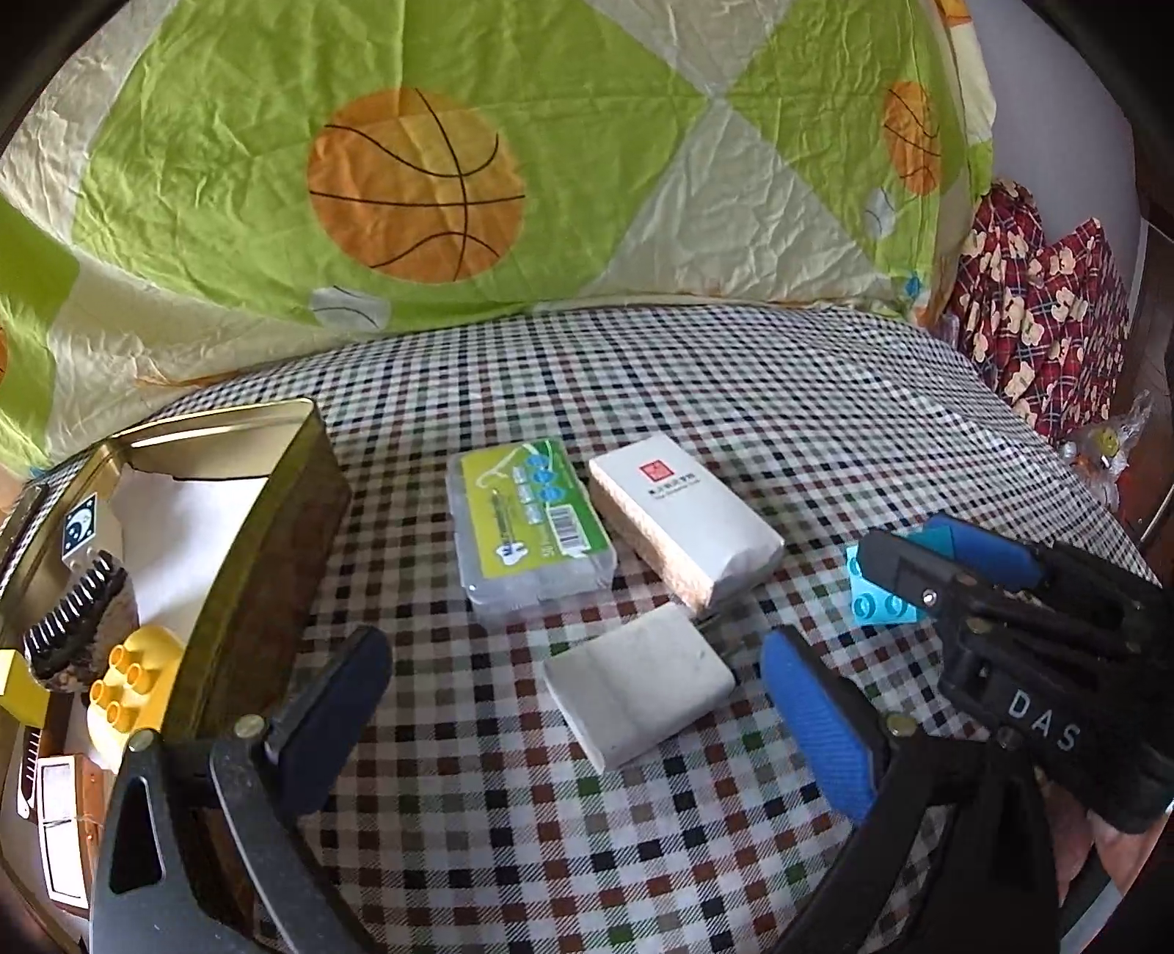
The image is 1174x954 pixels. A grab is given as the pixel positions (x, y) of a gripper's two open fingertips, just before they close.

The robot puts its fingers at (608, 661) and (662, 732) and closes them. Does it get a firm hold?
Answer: No

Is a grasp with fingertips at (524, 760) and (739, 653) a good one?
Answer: Yes

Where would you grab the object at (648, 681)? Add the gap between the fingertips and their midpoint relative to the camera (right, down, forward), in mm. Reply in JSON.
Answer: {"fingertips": [[587, 627], [688, 771]], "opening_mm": 60, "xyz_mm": [19, 62, 132]}

